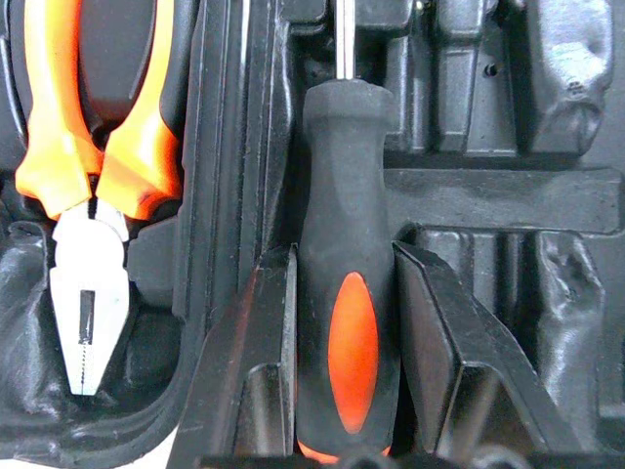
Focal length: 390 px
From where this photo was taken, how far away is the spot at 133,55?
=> 10.6 cm.
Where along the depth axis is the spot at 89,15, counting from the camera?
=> 10.9 cm.
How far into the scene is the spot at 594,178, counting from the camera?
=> 10.1 cm.
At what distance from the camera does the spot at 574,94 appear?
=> 9.3 cm.
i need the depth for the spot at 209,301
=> 9.6 cm.
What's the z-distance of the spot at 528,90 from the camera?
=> 9.7 cm.
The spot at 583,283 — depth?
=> 9.2 cm.
